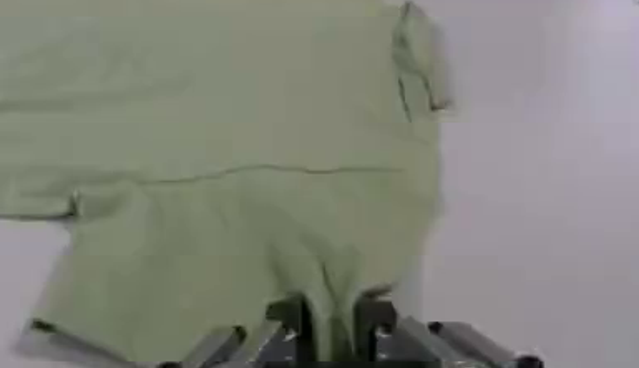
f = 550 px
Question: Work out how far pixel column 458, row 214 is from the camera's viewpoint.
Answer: 29.1 centimetres, roughly.

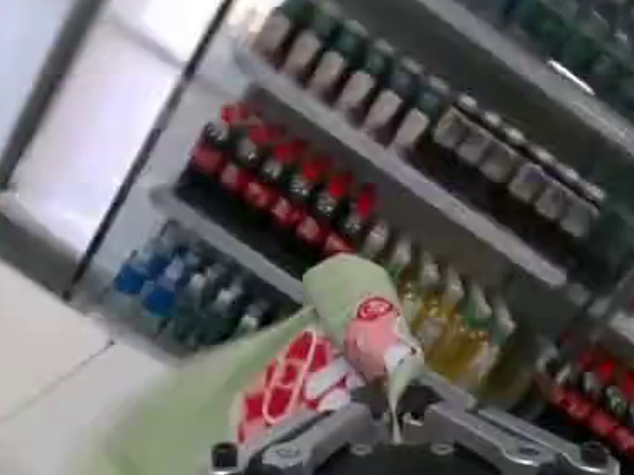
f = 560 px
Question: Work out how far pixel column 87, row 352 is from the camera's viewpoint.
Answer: 55.6 centimetres, roughly.

